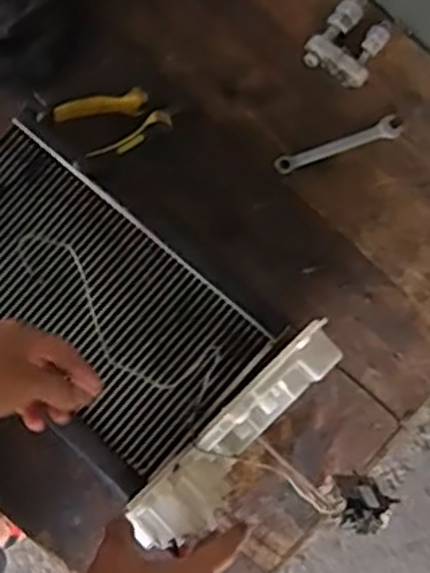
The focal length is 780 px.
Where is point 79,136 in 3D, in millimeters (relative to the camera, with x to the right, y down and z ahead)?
(-123, -135, 703)

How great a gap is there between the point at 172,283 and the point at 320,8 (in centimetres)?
32.9

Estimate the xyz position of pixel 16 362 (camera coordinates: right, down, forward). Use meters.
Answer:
(-0.136, 0.052, 0.526)

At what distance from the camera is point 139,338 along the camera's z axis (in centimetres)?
66.3

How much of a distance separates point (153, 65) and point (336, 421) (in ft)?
1.256

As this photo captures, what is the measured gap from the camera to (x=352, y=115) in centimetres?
78.3

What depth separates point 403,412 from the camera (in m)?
0.762

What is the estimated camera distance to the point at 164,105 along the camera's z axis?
28.74 inches

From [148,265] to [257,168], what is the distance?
0.160 metres

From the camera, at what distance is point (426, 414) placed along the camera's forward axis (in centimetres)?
154.9

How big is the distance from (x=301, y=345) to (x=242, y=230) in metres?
0.160

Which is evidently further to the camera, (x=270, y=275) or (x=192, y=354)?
(x=270, y=275)

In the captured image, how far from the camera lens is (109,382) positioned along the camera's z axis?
2.143 ft

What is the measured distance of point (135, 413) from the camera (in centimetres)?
64.9

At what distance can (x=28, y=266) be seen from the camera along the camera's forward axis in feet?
2.204

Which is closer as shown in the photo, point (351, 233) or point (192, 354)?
point (192, 354)

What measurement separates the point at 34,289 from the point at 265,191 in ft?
0.788

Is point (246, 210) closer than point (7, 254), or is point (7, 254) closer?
point (7, 254)

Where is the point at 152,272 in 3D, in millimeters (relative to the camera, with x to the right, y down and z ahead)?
(-55, -12, 671)

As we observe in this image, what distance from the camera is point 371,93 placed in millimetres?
789

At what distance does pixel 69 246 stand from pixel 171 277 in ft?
0.307
